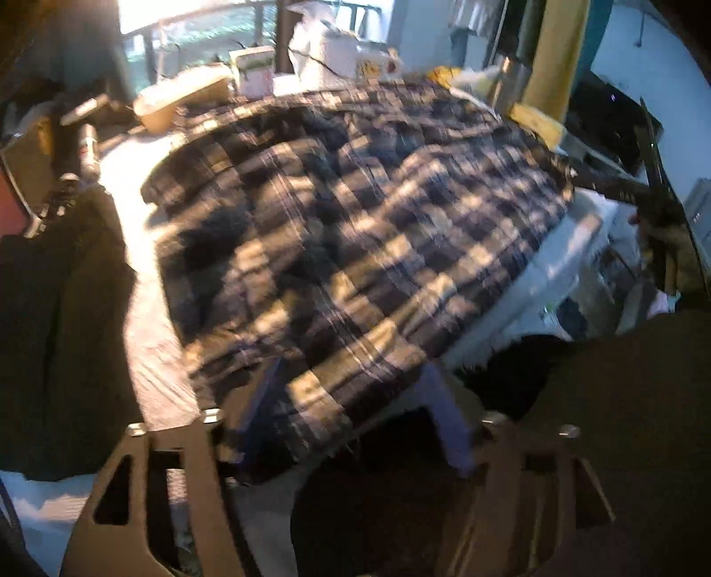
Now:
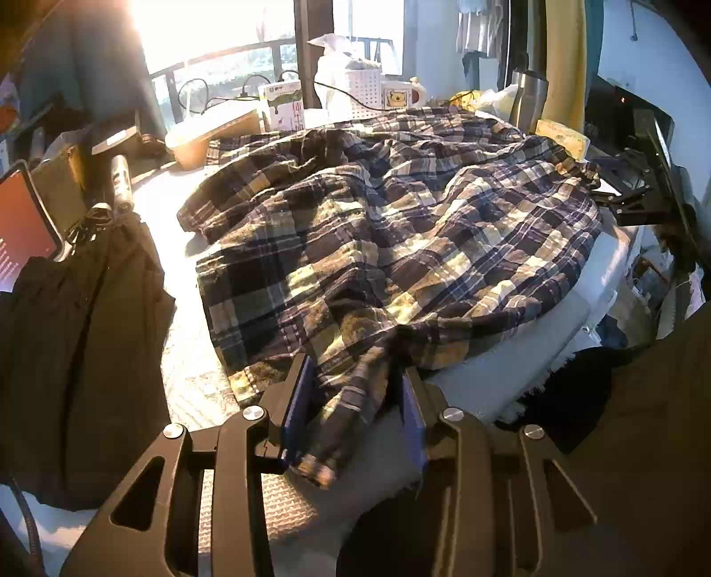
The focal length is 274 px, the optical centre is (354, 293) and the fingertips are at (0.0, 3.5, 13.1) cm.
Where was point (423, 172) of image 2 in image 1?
[381, 148]
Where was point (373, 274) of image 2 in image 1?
[316, 252]
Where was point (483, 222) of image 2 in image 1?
[432, 207]
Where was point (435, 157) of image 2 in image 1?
[396, 135]
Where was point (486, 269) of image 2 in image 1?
[429, 254]
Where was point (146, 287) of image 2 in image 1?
[111, 264]
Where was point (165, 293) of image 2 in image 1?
[128, 267]
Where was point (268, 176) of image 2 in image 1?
[227, 151]
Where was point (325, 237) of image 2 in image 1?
[275, 213]
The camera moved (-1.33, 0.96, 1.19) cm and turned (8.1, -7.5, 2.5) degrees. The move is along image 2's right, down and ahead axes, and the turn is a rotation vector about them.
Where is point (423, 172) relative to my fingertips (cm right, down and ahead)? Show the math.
In image 1: (381, 148)
Lens distortion: too large to triangulate
Estimated depth: about 22.8 cm
Right of the camera: about 6.4 cm
Down from the camera: about -11.1 cm
From the fingertips = (right, down, depth) - fingertips = (6.4, -11.1, 22.8) - (0.0, 3.5, 13.1) = (6.4, -14.6, 9.7) cm
If I closed now, would that point be between the fingertips? no
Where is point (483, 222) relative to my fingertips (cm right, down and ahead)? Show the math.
In image 1: (432, 207)
Lens distortion: too large to triangulate
Estimated depth: about 17.2 cm
Right of the camera: about 9.1 cm
Down from the camera: about -5.0 cm
From the fingertips = (right, down, depth) - fingertips = (9.1, -5.0, 17.2) - (0.0, 3.5, 13.1) = (9.1, -8.5, 4.1) cm
If I closed now, would that point be between the fingertips? no
